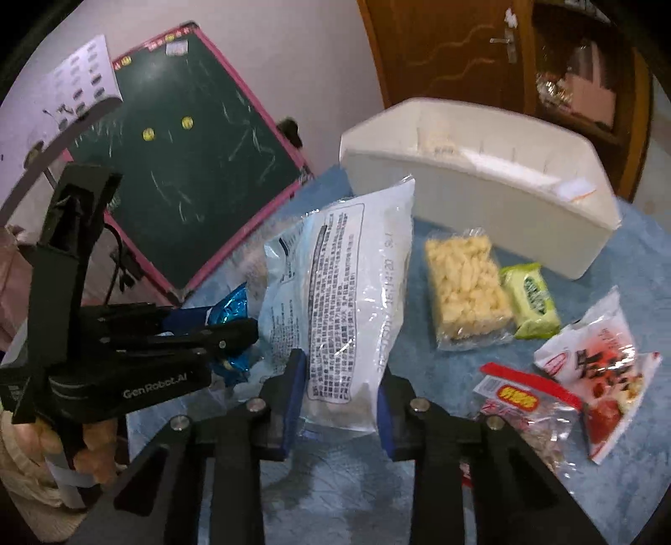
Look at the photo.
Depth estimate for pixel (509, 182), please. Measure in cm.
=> I'd say 15.9 centimeters.
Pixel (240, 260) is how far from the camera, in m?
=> About 0.247 meters from the camera.
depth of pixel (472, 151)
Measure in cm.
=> Looks like 34.8 centimeters.
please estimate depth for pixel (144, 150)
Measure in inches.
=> The depth is 16.2 inches.
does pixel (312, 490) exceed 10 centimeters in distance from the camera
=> yes
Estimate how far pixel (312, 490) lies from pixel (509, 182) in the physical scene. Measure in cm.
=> Close to 27.7 centimeters.
